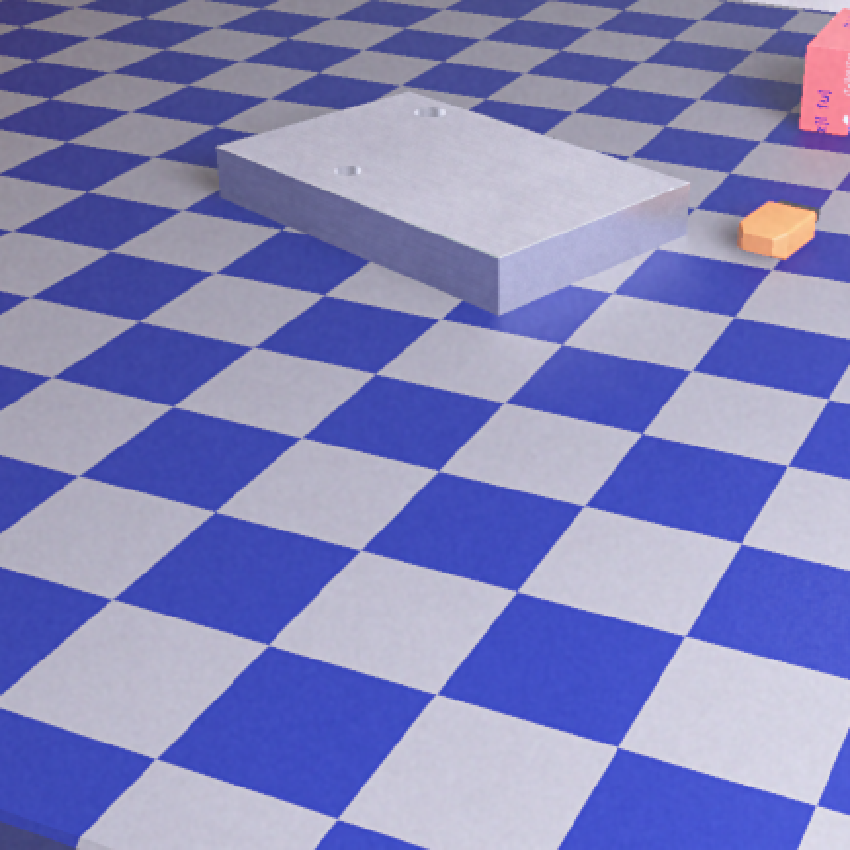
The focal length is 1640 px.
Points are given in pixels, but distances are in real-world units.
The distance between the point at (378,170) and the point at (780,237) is 0.19 meters.
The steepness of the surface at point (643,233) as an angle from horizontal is 90°.
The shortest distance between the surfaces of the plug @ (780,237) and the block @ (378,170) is 0.03 meters.
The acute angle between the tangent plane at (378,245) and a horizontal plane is 90°.
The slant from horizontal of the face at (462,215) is 0°.
